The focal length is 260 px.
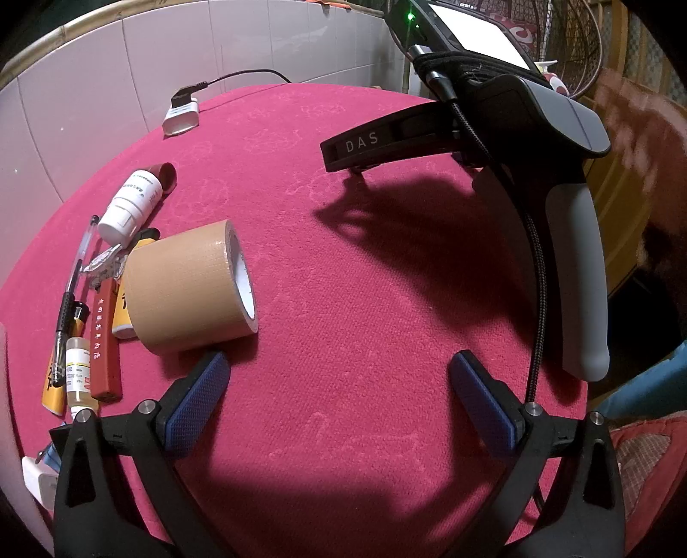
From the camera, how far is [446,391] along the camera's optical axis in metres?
0.103

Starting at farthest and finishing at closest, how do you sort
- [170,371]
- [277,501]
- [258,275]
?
[258,275] → [170,371] → [277,501]

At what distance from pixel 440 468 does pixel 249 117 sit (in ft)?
1.301

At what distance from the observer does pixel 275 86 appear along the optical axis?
40.0 centimetres

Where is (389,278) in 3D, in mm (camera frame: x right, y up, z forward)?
(27, 1, 138)

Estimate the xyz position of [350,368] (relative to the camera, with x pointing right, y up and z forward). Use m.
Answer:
(0.005, -0.038, 0.110)

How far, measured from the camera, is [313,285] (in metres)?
0.136

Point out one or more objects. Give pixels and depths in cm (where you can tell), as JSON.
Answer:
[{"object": "pen", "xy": [71, 300]}, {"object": "yellow tube", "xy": [123, 313], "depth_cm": 10.9}, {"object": "red stick", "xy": [105, 344]}, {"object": "white block", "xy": [37, 481]}, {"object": "small vial", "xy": [77, 369]}, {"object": "brown cap", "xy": [165, 176], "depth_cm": 18.2}]

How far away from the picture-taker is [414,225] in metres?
0.161

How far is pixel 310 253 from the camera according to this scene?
149mm

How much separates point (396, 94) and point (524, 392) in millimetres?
439

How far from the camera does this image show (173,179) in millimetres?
193

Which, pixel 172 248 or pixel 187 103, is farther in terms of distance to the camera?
pixel 187 103

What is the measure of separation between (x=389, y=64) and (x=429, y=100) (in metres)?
1.429

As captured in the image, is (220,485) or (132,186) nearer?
(220,485)

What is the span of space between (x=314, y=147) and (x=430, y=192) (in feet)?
0.382

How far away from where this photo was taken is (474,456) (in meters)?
0.084

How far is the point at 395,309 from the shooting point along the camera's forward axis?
0.418 feet
